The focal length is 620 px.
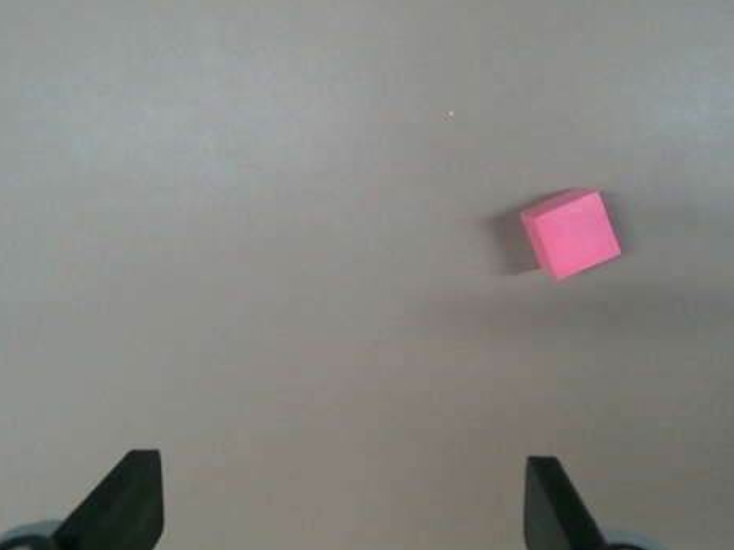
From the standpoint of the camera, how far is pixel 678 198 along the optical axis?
571 mm

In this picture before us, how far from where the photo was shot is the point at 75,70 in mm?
578

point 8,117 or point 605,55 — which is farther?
point 8,117

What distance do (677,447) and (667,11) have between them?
42.0 centimetres

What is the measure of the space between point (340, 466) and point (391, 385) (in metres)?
0.102

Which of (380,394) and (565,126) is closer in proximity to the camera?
(565,126)

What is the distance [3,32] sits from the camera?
0.574 metres

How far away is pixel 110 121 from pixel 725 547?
74.9cm

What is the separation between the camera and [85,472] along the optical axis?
2.152 feet

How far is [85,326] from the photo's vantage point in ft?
2.050

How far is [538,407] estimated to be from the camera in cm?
61.7

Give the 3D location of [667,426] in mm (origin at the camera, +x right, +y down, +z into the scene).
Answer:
(301, 152, 613)

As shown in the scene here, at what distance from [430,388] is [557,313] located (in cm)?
14.5

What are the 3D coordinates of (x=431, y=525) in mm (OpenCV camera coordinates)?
(67, 260, 647)

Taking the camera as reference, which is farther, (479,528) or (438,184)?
(479,528)

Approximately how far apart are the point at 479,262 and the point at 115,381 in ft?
1.261

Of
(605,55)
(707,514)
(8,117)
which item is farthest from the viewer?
(707,514)

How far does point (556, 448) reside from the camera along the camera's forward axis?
2.046 feet

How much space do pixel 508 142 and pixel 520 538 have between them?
40.5 centimetres

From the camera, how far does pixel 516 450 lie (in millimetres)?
626

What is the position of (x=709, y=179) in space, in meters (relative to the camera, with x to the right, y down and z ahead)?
(0.321, -0.090, 0.566)

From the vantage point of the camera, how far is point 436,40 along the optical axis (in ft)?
1.825

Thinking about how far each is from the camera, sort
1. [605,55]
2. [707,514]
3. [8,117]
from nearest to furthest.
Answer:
[605,55]
[8,117]
[707,514]
